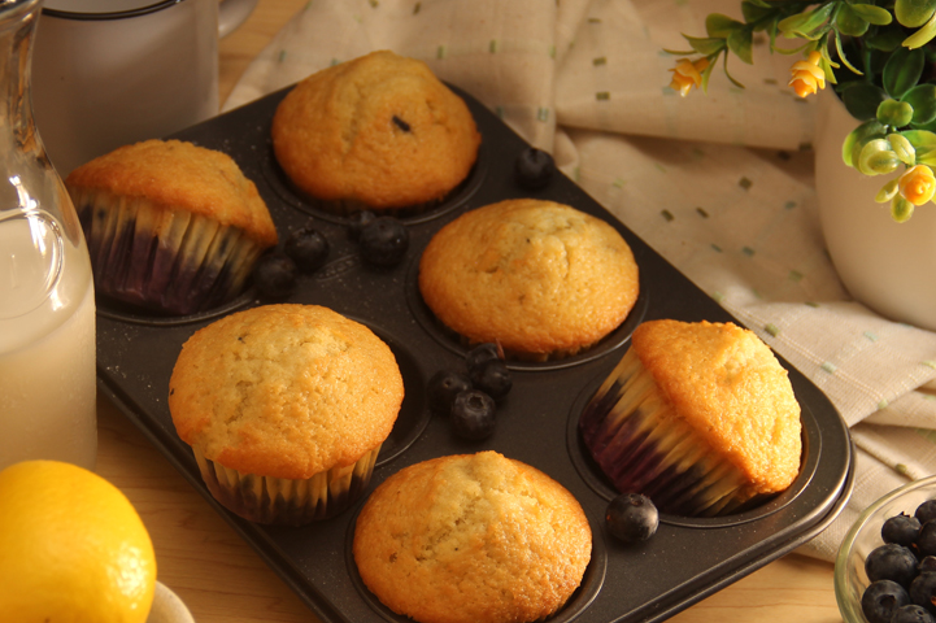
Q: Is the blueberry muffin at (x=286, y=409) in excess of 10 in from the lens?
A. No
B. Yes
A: B
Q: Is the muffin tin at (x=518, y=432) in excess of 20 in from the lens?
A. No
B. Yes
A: B
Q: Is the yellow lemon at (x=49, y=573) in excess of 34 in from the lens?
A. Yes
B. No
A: B
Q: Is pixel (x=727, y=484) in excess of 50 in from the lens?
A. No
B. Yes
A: A
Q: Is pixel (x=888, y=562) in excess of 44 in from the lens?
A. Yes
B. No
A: B
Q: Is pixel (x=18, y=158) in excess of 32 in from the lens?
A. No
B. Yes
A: A
